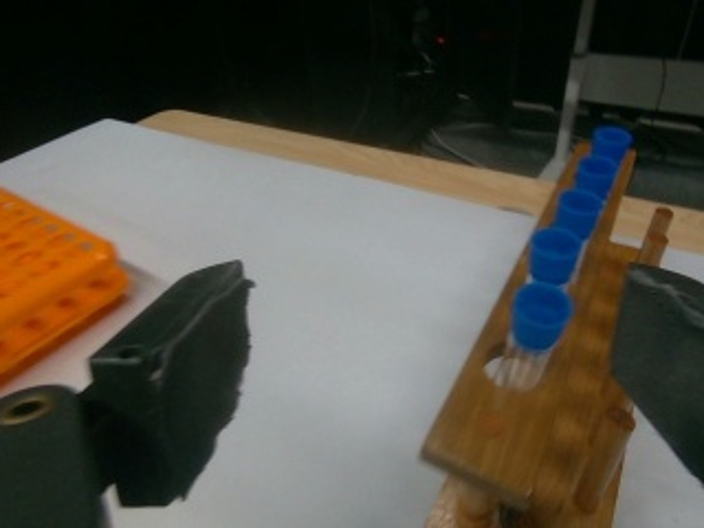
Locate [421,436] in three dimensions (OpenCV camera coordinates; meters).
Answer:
(0.036, 0.088, 0.243)

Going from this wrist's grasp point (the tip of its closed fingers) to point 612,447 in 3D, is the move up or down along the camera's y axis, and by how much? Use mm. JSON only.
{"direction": "down", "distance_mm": 59}

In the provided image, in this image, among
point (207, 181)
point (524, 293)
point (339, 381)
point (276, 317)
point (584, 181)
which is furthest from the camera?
point (207, 181)

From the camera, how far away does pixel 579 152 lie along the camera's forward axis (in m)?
0.286

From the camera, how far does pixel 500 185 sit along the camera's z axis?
46.8 centimetres

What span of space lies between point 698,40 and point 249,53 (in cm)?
146.4

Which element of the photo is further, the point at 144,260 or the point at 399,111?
the point at 399,111

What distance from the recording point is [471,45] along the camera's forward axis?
185.4cm

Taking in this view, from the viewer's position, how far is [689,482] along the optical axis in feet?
0.673

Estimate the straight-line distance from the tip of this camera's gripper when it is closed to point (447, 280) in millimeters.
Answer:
229

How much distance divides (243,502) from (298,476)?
0.090 ft

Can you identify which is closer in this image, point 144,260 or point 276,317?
point 276,317

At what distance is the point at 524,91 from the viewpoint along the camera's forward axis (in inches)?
80.30

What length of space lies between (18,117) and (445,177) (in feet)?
3.716

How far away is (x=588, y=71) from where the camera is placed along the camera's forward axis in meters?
1.469

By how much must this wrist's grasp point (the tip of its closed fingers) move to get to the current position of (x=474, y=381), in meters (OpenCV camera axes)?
(0.027, 0.035, 0.053)

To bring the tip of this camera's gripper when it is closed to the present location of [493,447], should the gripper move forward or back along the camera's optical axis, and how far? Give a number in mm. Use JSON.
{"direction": "forward", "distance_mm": 34}

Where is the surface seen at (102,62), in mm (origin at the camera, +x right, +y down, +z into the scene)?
(-668, -542, 1319)

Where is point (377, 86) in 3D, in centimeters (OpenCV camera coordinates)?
(8.6, -58.6, 157.4)

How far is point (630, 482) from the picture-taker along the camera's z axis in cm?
20.9

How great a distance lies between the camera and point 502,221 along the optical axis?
0.383 m

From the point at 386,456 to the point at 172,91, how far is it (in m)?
1.555

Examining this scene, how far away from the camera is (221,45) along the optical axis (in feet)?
5.056

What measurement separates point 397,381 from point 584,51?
1519 millimetres

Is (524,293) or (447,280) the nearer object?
(524,293)

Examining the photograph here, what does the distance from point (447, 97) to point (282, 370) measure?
1993 millimetres

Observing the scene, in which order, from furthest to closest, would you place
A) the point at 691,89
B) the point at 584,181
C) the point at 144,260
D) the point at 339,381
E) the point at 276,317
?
the point at 691,89, the point at 144,260, the point at 276,317, the point at 339,381, the point at 584,181
